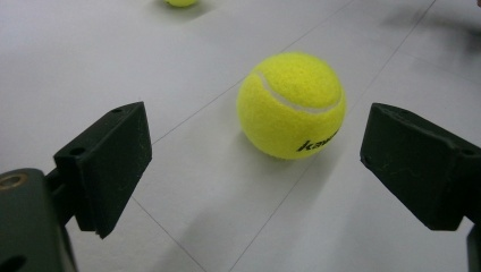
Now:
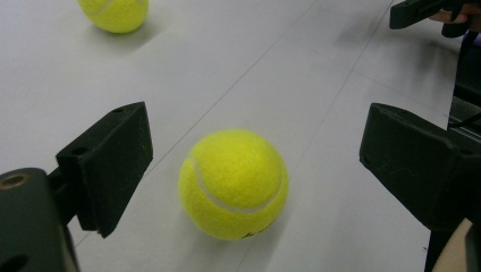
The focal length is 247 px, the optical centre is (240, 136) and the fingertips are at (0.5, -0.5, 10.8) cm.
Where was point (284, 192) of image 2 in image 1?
[343, 107]
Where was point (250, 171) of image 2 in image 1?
[314, 74]
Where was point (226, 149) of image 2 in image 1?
[290, 57]
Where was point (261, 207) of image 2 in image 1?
[323, 111]
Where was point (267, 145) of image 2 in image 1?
[327, 64]
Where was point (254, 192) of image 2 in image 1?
[319, 92]
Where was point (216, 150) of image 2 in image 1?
[281, 59]
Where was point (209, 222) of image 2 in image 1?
[272, 121]
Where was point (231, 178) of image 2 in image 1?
[297, 77]
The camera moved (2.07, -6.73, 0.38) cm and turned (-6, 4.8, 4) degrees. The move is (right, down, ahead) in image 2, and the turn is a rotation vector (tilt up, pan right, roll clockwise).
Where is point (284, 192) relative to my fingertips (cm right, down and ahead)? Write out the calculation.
Match in image 1: (343, 107)
Lens distortion: small
Corrected for the turn = (343, 107) rotated by (6, -4.8, -4) degrees = (318, 75)
Parallax in y = 75 - 192 = -117 px
Pixels from centre = 75 - 136 = -61 px
Depth = (focal length · move down - pixels from centre · move ahead) / parallax = (247 · (-6.73) - (-61) · 0.38) / (-117) = (-1662.31 - (-23.18)) / (-117) = -1639.13 / (-117) = 14.0 cm
Right of the camera = (x - centre x) · depth / focal length = (284 - 240) · 14.0 / 247 = 2.5 cm
Down from the camera = (y - centre y) · depth / focal length = (192 - 136) · 14.0 / 247 = 3.2 cm
Offset = (right, down, depth) - fingertips = (2.5, 3.2, 14.0) - (0.5, -0.5, 10.8) = (2.0, 3.7, 3.2) cm
Would the fingertips close on that exact spot? no
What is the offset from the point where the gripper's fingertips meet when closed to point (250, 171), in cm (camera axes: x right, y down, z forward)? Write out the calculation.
Match in image 1: (314, 74)
Lens distortion: small
Corrected for the turn = (314, 74) rotated by (6, -4.8, -4) degrees = (289, 43)
Parallax in y = 43 - 171 = -128 px
Pixels from centre = 43 - 136 = -93 px
Depth = (focal length · move down - pixels from centre · move ahead) / parallax = (247 · (-6.73) - (-93) · 0.38) / (-128) = (-1662.31 - (-35.34)) / (-128) = -1626.97 / (-128) = 12.7 cm
Right of the camera = (x - centre x) · depth / focal length = (250 - 240) · 12.7 / 247 = 0.5 cm
Down from the camera = (y - centre y) · depth / focal length = (171 - 136) · 12.7 / 247 = 1.8 cm
Offset = (right, down, depth) - fingertips = (0.5, 1.8, 12.7) - (0.5, -0.5, 10.8) = (0.0, 2.3, 1.9) cm
Would the fingertips close on that exact spot? no
